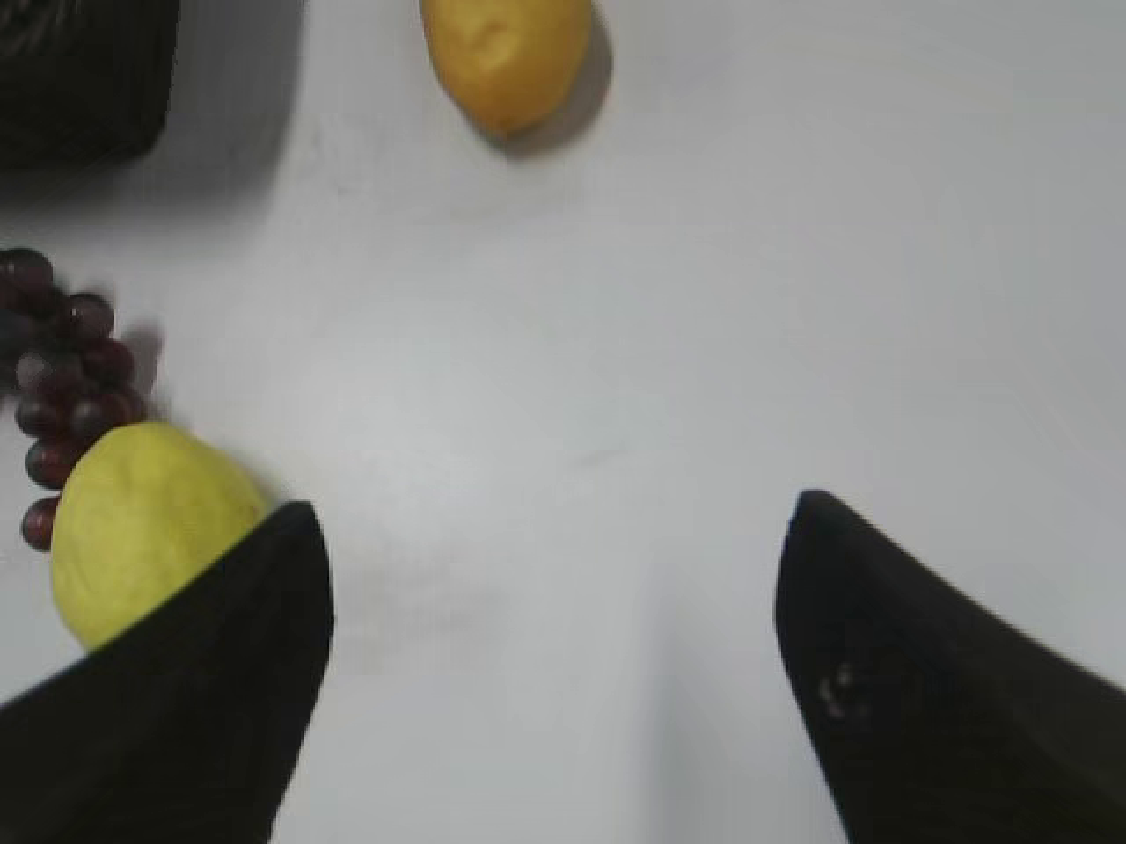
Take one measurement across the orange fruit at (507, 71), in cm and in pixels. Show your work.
Real size ≈ 5.4 cm
Endpoints: (435, 71), (581, 71)
Size in pixels = 581 − 435 = 146 px
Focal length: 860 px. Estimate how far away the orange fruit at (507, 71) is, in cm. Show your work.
Depth = focal length × real size / size in pixels = 860 × 5.4 / 146 = 31.8 cm
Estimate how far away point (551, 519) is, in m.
0.293
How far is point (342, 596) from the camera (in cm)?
29.4
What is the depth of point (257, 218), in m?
0.335
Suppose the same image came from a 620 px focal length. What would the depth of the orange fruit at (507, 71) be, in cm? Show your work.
Depth = focal length × real size / size in pixels = 620 × 5.4 / 146 = 22.9 cm
